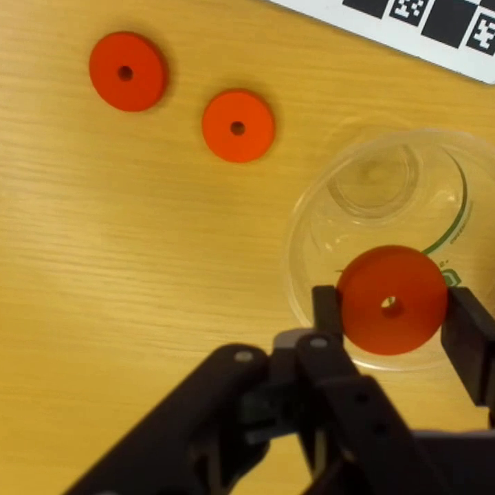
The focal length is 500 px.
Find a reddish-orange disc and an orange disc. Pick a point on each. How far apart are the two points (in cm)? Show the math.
Reddish-orange disc: at (239, 119), depth ~ 25.3 cm
Orange disc: at (392, 282), depth ~ 15.7 cm
Gap in the image plane ~ 9.6 cm
Depth gap = 25.3 - 15.7 = 9.6 cm
Distance = sqrt(gap in the image plane**2 + depth gap**2) = sqrt(9.6**2 + 9.6**2) = 13.6 cm
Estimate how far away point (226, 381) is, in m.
0.11
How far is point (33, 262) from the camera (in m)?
0.30
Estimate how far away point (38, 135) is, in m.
0.27
